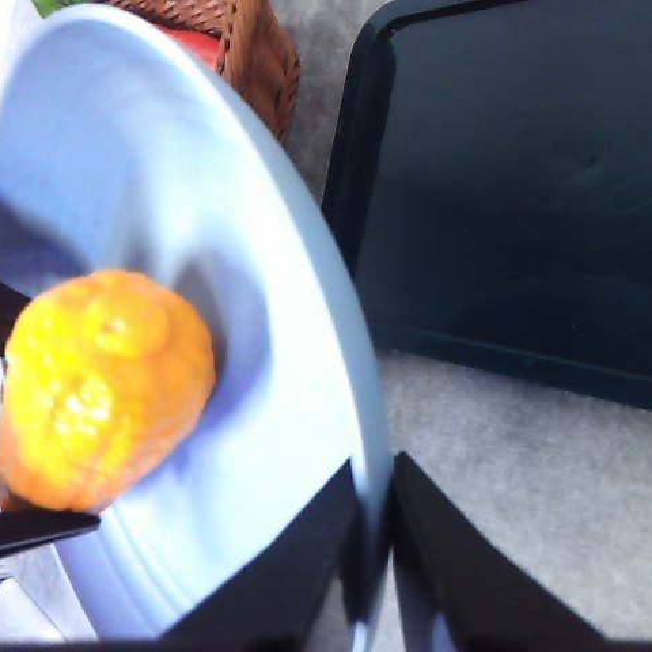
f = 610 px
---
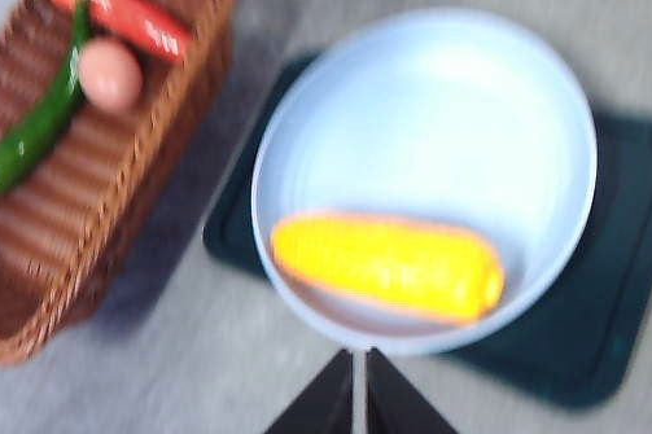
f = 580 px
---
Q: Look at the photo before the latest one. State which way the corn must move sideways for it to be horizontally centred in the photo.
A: Right.
